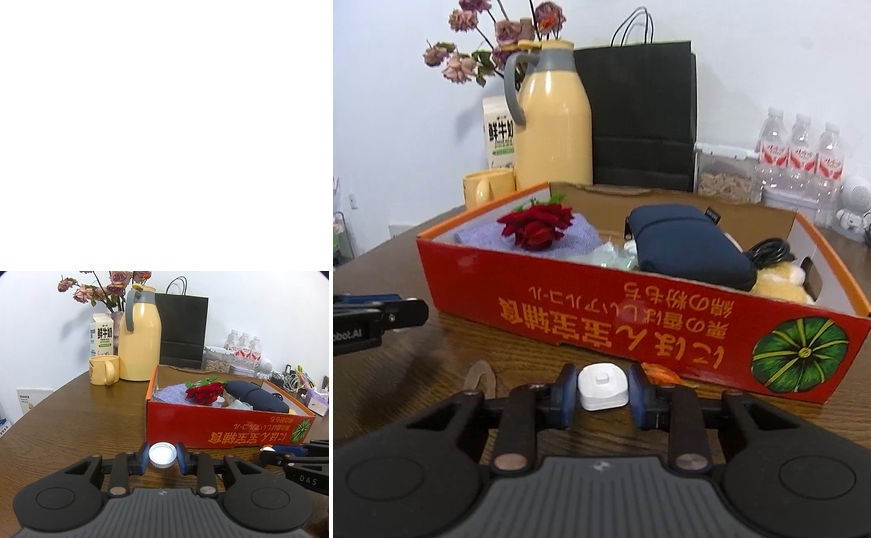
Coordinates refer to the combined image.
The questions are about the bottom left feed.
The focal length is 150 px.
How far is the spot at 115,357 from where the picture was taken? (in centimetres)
About 46 cm.
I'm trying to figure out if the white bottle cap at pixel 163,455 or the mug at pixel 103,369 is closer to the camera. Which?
The white bottle cap.
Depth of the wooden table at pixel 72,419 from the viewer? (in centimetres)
About 26 cm.
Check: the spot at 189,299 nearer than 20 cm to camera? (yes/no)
No.
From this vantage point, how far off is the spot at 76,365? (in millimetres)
About 695 mm.
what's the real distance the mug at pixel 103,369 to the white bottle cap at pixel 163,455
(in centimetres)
About 35 cm.
